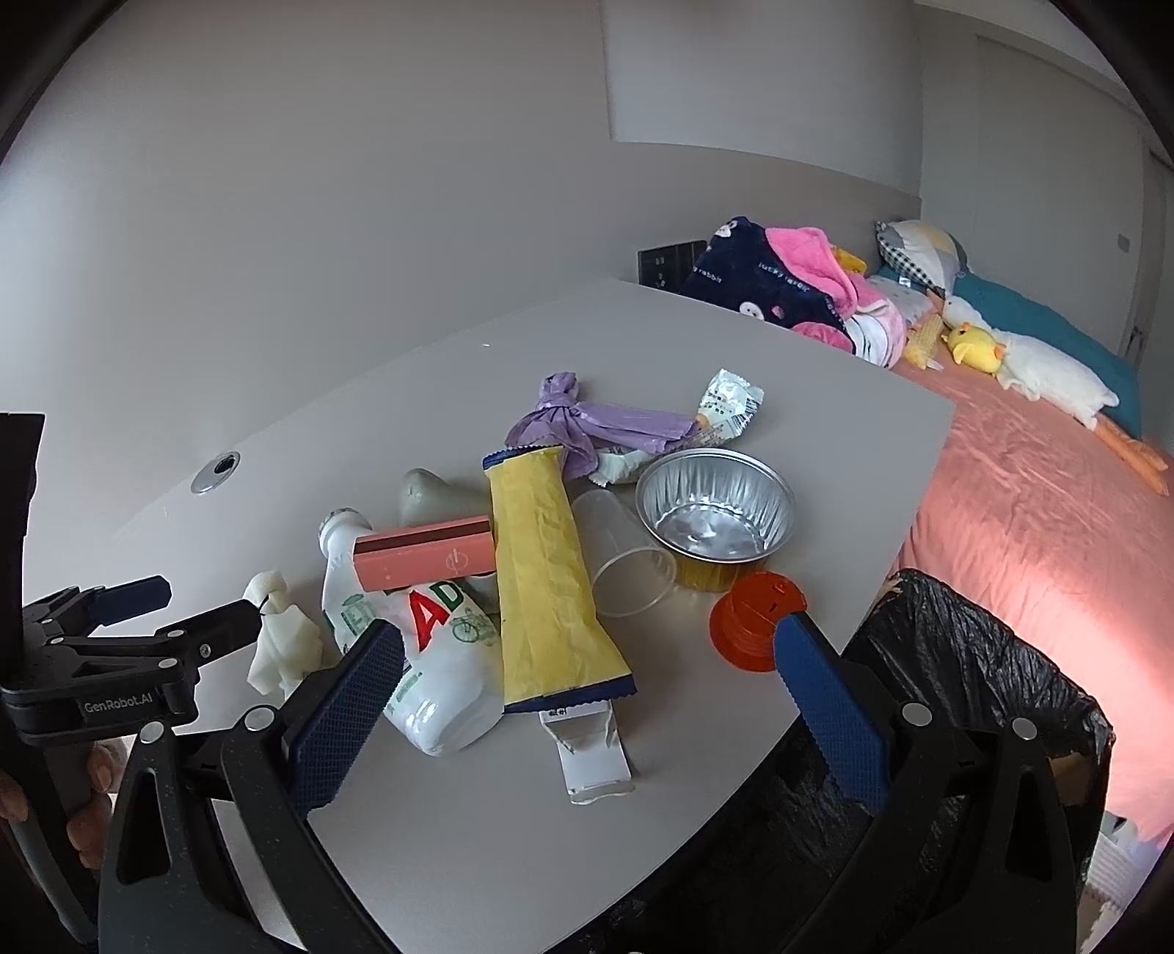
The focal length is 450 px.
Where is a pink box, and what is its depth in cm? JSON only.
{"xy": [423, 562], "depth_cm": 18.7}
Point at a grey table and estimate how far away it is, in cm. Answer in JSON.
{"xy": [455, 828], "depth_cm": 13.7}
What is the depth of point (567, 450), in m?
0.263
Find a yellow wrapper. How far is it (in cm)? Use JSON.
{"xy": [542, 579], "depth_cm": 17.5}
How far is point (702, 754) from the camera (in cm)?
15.7
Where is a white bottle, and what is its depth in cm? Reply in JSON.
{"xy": [433, 661], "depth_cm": 15.5}
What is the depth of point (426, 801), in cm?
14.5
